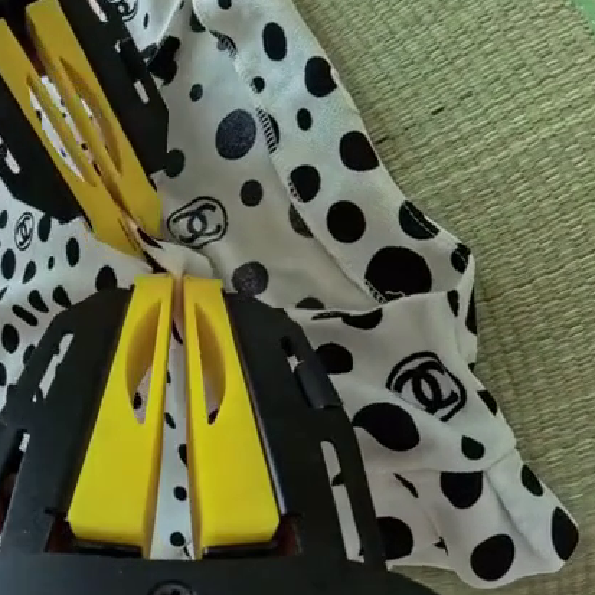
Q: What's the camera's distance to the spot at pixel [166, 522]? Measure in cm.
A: 21.9 centimetres
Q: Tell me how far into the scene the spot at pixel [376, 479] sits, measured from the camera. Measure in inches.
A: 6.9 inches
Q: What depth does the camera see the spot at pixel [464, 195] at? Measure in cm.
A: 17.5 centimetres
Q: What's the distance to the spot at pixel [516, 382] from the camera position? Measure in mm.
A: 171 millimetres
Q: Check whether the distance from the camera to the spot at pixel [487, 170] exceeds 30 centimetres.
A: No
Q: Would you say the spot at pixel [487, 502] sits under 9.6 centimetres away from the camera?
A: No
